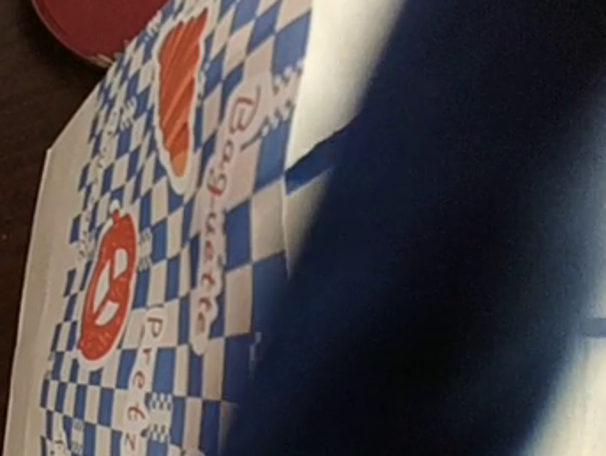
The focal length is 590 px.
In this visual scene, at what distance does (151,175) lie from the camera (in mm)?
180

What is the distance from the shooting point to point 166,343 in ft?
0.48

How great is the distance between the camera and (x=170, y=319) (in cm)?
14.7

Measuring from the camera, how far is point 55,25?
0.35 meters

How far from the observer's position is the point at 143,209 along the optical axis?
17.9 cm

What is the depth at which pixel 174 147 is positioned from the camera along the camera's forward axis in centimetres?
17.0

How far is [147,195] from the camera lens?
17.8 cm
